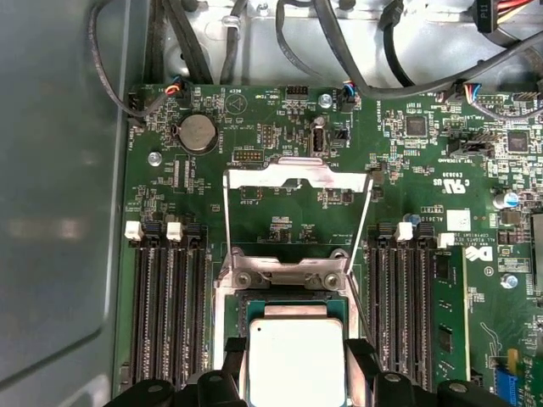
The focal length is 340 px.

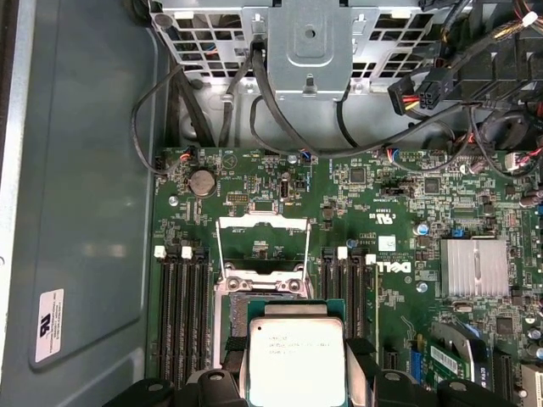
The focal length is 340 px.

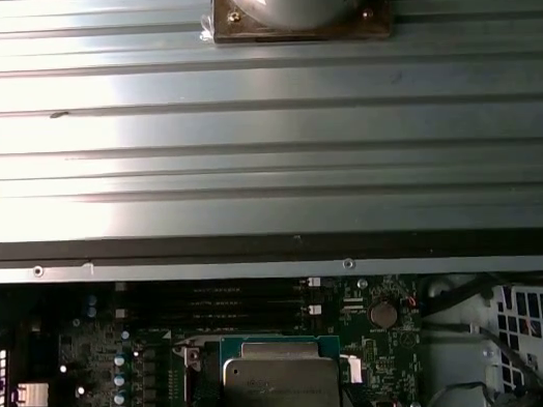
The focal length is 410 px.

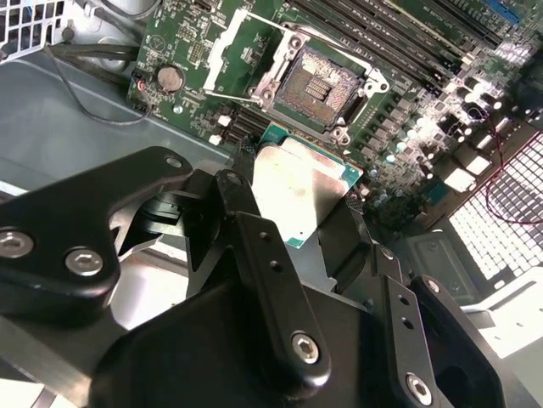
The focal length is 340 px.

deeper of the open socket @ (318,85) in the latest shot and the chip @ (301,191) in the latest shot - the open socket
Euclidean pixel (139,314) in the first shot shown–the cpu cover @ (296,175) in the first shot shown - 11.3cm
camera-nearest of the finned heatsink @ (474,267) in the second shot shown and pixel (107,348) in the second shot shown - pixel (107,348) in the second shot shown
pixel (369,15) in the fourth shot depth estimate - 24.8cm
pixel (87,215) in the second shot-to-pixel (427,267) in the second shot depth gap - 7.5cm
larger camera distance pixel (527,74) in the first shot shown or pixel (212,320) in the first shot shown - pixel (527,74) in the first shot shown
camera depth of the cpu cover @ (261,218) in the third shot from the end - 26.3cm
